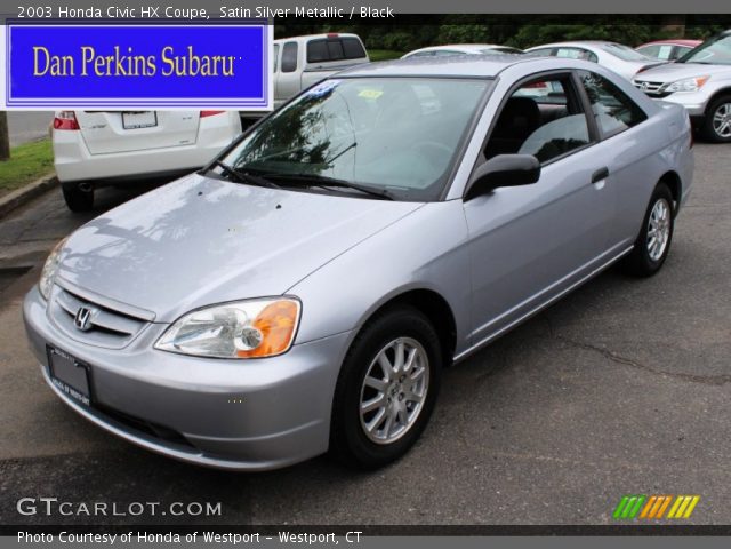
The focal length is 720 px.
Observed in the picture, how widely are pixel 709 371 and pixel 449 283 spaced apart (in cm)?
166

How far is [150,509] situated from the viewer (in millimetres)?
2865

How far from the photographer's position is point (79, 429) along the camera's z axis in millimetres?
3438

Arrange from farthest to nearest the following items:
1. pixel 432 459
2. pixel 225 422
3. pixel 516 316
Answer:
pixel 516 316 > pixel 432 459 > pixel 225 422

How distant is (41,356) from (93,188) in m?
4.49

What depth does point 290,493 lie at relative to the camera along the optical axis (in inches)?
116

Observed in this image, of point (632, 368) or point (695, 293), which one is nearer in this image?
point (632, 368)

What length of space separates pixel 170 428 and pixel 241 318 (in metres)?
0.48

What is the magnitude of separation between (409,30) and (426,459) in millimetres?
34561

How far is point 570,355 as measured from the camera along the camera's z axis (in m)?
4.07

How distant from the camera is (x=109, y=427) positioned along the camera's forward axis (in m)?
2.83

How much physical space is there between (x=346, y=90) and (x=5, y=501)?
2663 mm

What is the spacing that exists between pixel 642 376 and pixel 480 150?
1487mm

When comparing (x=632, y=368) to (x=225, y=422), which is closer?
(x=225, y=422)

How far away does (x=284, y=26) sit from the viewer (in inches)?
1378

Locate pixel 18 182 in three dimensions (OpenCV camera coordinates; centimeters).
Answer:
(-433, -115, 905)

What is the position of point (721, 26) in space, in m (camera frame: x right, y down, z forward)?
(12.56, -8.73, 25.58)

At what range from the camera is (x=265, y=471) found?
2.94m

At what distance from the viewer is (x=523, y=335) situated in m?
4.34

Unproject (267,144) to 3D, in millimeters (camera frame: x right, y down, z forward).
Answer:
(-551, -731, 4086)

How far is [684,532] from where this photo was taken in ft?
8.79

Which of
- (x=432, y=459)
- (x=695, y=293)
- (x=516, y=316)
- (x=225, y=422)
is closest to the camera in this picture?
(x=225, y=422)

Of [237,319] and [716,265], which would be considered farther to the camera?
[716,265]
